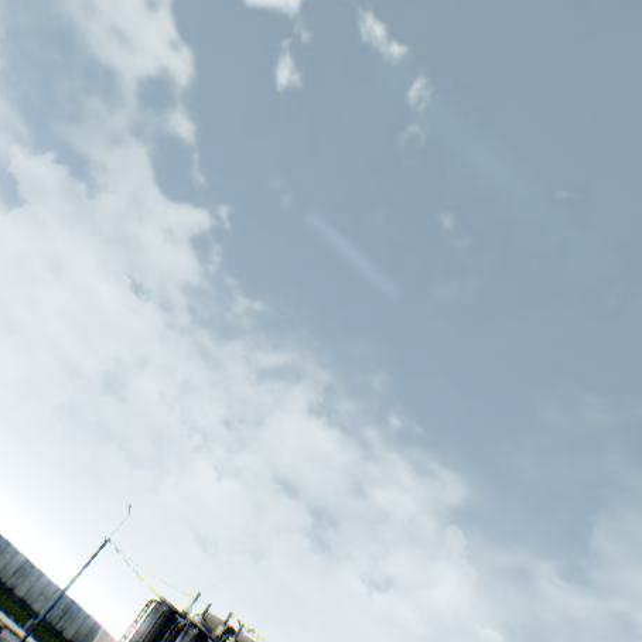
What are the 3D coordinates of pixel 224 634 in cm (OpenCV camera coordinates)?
(-429, 1275, 1877)

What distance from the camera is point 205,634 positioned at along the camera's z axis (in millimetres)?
16055

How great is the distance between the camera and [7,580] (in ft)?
143

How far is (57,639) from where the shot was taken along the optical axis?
43.8 metres

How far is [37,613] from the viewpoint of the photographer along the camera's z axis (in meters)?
45.1

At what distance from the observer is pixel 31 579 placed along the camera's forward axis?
45103mm

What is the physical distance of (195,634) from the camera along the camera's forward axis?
52.3 feet

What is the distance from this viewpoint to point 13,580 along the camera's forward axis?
4391 cm

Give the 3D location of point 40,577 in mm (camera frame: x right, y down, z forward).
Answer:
(-30408, 26997, 45659)

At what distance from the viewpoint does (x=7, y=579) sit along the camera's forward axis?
143ft

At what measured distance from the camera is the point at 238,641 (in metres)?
17.9
